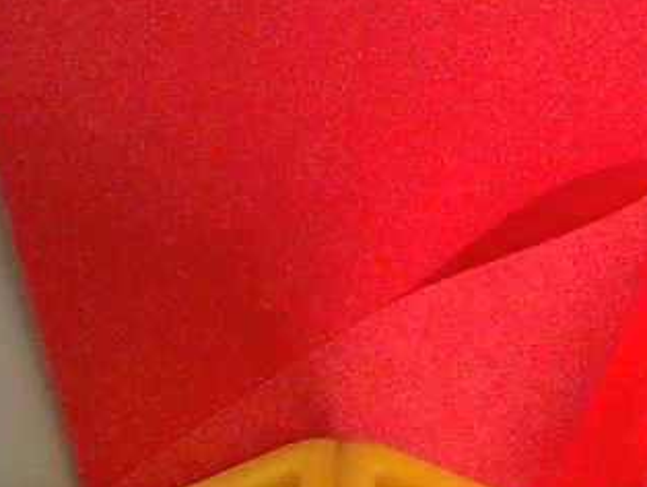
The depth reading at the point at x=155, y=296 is 74 mm.
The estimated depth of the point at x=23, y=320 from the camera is 67 mm.
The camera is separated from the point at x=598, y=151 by 117 mm.
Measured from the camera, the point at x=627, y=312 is 131 mm away.
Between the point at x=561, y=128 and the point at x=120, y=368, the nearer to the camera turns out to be the point at x=120, y=368.
